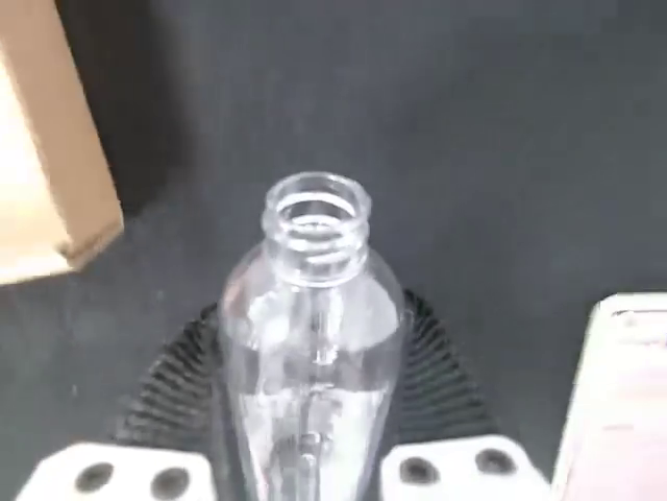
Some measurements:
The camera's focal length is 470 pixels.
The estimated depth of the spot at <94, 386> from the camera is 21.5 cm.
The spot at <194, 481> lies at roughly 7.4 cm from the camera.
From the lens, the spot at <523, 96> is about 18.7 cm away.
The real-world distance between the spot at <94, 386> and the spot at <131, 426> is approximately 15.3 cm.
The range from the camera to the spot at <493, 229> is 20.3 cm.
In the comparison between the spot at <322, 111> and the spot at <131, 426>, the closer to the camera is the spot at <131, 426>.
